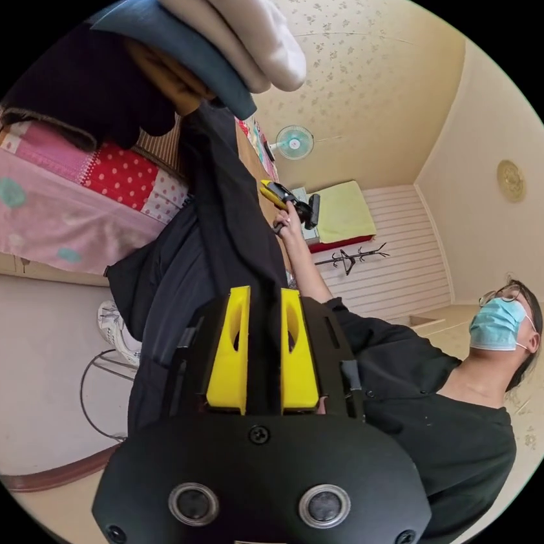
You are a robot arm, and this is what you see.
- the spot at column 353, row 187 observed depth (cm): 345.4
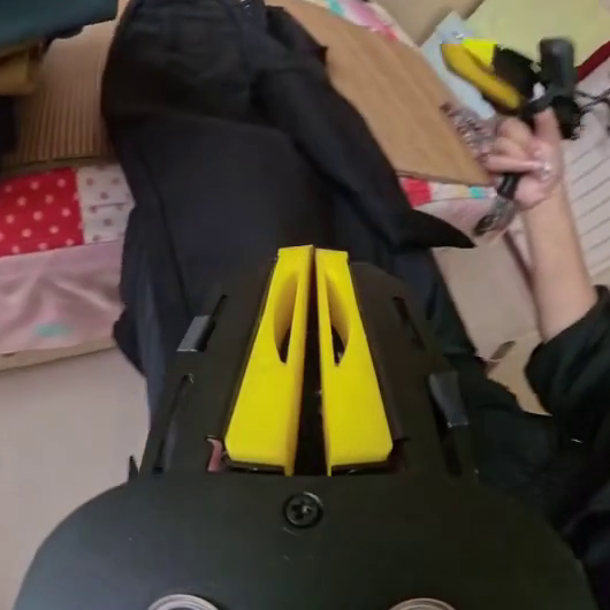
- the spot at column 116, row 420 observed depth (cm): 97.5
